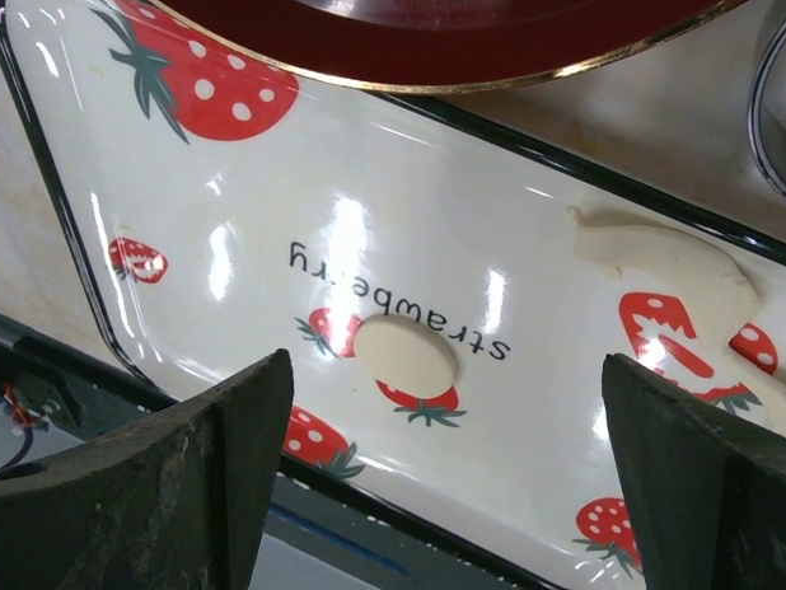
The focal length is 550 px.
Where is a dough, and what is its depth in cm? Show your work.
Pixel: (407, 357)
Opposite edges: (358, 332), (455, 380)
Size in the image = √((455 - 358)² + (380 - 332)²) = 108 px
Real size ≈ 5.1 cm
Depth = focal length × real size / size in the image = 550 × 5.1 / 108 = 26.0 cm
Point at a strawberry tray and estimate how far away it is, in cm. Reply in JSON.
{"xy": [284, 205], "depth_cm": 23.1}
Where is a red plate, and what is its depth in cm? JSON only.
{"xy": [396, 36], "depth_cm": 16.4}
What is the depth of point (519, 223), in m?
0.194
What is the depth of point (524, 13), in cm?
15.1
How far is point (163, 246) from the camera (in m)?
0.281
